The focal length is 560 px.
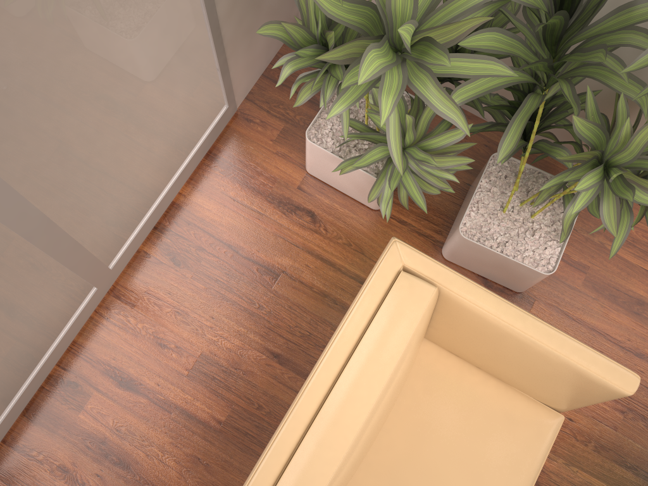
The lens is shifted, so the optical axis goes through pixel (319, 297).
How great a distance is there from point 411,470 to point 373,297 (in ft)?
2.21

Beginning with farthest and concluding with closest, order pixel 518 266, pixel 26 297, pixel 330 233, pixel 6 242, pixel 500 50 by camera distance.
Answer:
pixel 330 233 > pixel 518 266 > pixel 26 297 > pixel 6 242 > pixel 500 50

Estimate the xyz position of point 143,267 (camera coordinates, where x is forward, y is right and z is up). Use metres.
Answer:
(2.53, -0.80, 0.14)

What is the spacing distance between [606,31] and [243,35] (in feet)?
4.89

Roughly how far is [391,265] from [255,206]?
3.54 ft

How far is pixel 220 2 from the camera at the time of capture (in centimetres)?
208

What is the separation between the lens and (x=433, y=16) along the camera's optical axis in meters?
1.32

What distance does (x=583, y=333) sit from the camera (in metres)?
2.51

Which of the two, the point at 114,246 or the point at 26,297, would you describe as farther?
the point at 114,246

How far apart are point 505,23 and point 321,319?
135 cm

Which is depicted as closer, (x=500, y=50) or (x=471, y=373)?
(x=500, y=50)

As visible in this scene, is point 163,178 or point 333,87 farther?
point 163,178

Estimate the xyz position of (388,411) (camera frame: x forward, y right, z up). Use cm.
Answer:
(177, 22, -36)

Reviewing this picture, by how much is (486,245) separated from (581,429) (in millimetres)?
907

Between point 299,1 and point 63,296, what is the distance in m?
1.39

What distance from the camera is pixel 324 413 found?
1596 mm

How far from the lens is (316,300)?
2514mm

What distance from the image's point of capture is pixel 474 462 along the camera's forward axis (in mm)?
1954

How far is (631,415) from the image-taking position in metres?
2.43

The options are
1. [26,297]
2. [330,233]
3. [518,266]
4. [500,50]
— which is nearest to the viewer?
[500,50]

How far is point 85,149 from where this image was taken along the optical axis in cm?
181

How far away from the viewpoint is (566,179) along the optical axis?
1.37 m

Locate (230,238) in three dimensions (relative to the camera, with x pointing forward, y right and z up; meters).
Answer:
(2.57, -0.41, 0.27)
